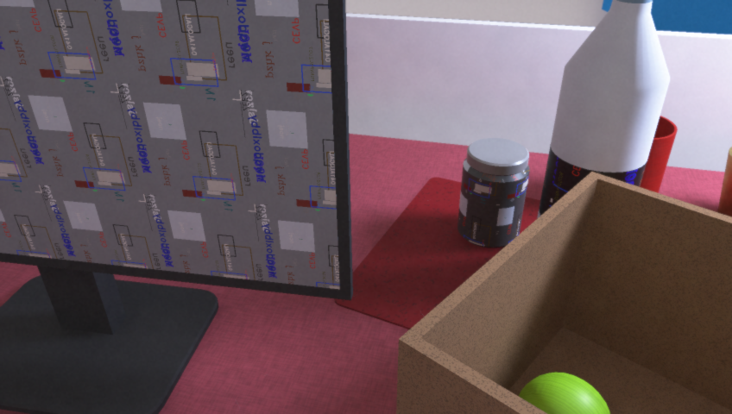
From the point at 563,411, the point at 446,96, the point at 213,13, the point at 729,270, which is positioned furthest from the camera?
the point at 446,96

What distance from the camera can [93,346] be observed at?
547 millimetres

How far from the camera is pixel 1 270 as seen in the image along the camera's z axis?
0.662m

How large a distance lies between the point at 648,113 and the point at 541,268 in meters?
0.170

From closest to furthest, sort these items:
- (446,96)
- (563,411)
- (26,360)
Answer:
(563,411) → (26,360) → (446,96)

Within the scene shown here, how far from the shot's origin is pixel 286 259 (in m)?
0.459

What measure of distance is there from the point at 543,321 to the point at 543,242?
10.9 centimetres

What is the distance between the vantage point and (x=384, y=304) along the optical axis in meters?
0.604

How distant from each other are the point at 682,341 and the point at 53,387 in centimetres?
54.2

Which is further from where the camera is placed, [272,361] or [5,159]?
[272,361]

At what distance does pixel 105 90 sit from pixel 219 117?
0.083 m

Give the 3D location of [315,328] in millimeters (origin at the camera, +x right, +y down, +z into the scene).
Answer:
(-50, 121, 580)

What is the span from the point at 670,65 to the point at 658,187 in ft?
0.848

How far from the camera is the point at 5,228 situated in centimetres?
49.4

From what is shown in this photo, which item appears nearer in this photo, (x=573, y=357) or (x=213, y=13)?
(x=213, y=13)

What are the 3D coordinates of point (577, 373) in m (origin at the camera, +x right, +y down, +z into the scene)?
(0.189, 0.149, 0.522)

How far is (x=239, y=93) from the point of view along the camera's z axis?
389 millimetres

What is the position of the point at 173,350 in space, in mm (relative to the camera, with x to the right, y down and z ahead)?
(-180, 134, 542)

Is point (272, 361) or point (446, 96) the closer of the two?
point (272, 361)

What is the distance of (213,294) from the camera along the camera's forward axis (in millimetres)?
610

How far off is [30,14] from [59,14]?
0.85 inches

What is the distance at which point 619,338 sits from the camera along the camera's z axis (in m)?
0.532

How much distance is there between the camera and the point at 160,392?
501 millimetres
